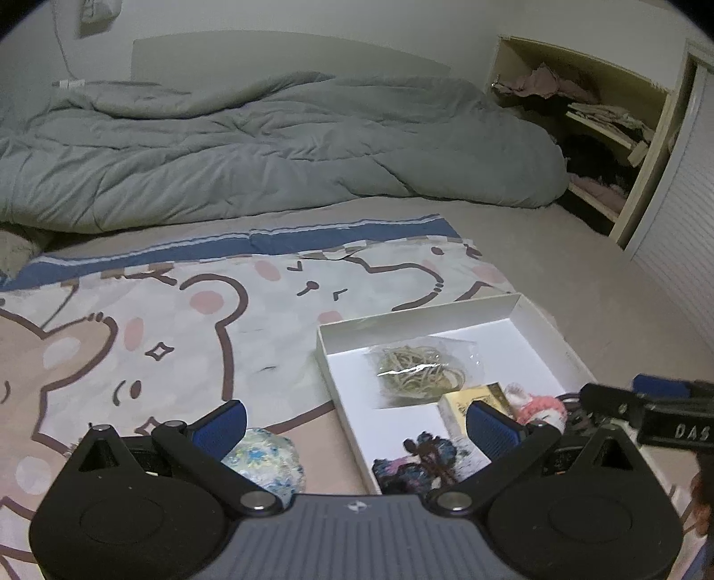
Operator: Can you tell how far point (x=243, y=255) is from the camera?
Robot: Roughly 46.7 cm from the viewpoint.
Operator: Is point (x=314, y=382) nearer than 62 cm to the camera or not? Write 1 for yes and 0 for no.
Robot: 1
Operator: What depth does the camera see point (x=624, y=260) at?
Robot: The depth is 79.9 cm.
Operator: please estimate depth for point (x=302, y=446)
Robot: Point (x=302, y=446) sits about 30.4 cm away.
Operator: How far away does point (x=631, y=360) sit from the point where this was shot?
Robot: Somewhere near 49.5 cm.
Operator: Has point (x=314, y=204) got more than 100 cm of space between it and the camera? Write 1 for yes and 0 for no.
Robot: 0
